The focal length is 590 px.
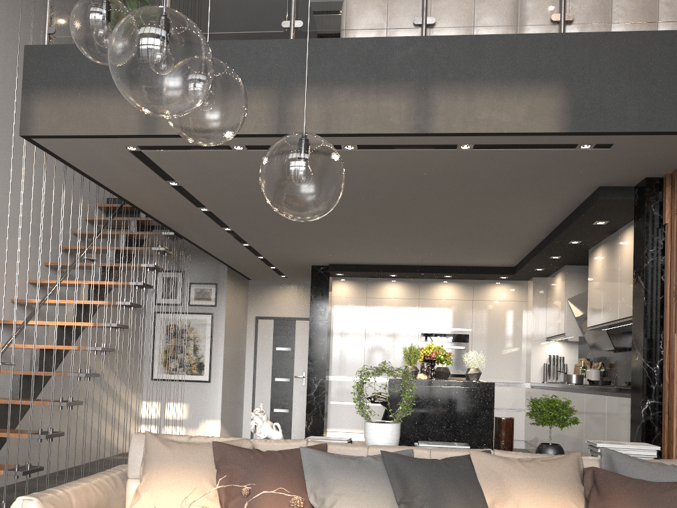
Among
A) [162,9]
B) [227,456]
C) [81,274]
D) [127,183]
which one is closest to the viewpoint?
[162,9]

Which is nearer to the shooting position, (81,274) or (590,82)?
(590,82)

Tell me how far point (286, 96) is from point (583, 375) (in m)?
4.56

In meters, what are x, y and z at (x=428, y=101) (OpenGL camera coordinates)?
(0.54, 0.90, -3.74)

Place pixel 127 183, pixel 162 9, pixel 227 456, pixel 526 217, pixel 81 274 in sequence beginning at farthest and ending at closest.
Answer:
pixel 81 274, pixel 526 217, pixel 127 183, pixel 227 456, pixel 162 9

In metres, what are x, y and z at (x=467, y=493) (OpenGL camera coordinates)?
(0.59, -1.08, -2.54)

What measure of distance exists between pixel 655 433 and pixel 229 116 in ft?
12.2

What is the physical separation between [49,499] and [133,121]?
2429 millimetres

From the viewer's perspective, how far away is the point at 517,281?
8.13m

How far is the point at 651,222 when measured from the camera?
13.9ft

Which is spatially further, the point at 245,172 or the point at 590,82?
the point at 245,172

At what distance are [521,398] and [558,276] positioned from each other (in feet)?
5.84

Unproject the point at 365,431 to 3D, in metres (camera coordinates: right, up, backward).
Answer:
(0.16, -1.02, -3.29)

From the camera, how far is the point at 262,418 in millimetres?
3363

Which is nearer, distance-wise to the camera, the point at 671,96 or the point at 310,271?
the point at 671,96

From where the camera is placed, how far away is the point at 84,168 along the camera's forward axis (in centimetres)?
458

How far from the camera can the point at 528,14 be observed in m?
3.87

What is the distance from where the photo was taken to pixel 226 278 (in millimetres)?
8445

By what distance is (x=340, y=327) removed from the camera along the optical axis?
8.25 meters

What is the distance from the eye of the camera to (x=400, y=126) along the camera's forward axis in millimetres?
3729

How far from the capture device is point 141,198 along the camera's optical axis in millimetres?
5286

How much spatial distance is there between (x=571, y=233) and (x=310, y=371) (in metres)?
3.87

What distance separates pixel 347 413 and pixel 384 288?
1.83 metres
